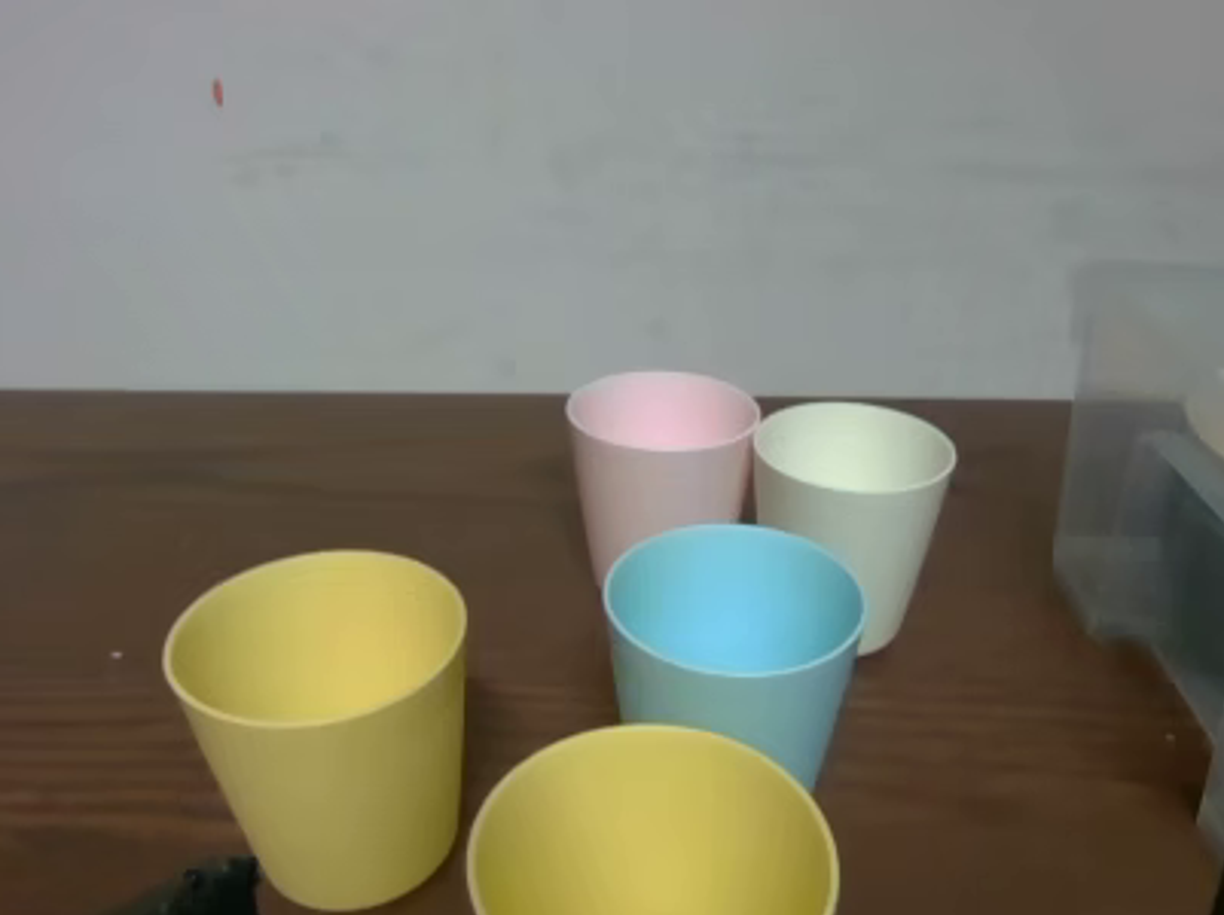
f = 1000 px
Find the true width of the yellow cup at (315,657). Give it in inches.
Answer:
around 2.5 inches
